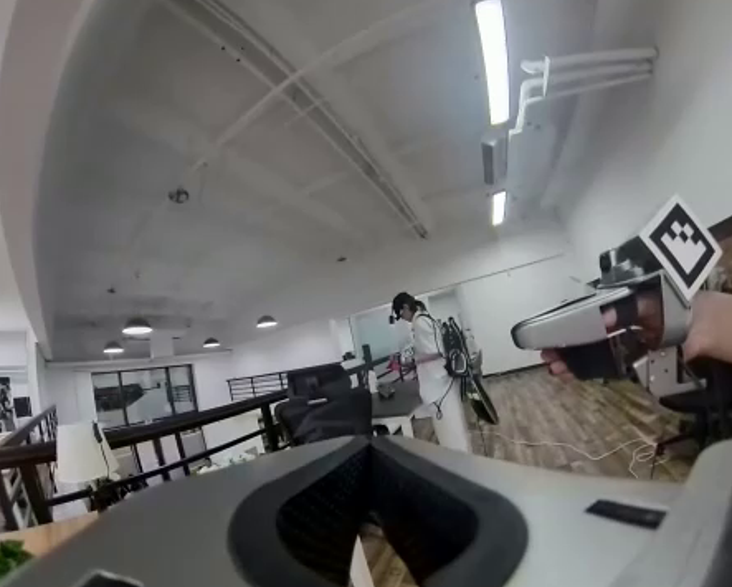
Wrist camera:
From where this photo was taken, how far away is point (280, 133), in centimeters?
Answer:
230.2 cm.
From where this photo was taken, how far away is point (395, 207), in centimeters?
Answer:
405.2 cm.
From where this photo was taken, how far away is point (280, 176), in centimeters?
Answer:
291.7 cm.
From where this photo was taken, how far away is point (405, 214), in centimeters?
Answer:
432.5 cm.
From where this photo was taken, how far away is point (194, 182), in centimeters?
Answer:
252.8 cm.
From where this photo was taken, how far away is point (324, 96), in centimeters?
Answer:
189.3 cm.
